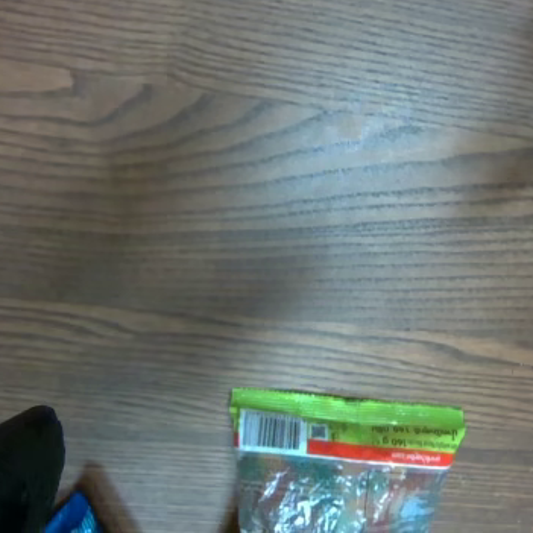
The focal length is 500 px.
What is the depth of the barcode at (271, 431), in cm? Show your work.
Physical span ~ 3.9 cm
Edge pixels: (241, 430), (306, 433)
Span in pixels = sqrt((306 - 241)**2 + (433 - 430)**2) = 65 px
Distance = focal length * physical span / span in pixels = 500 * 3.9 / 65 = 30.0 cm
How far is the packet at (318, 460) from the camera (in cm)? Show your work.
Physical span ~ 13.5 cm
Edge pixels: (237, 460), (451, 460)
Span in pixels = 451 - 237 = 214 px
Distance = focal length * physical span / span in pixels = 500 * 13.5 / 214 = 31.5 cm
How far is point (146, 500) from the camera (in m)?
0.29
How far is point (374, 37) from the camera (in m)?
0.26
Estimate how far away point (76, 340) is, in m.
0.27
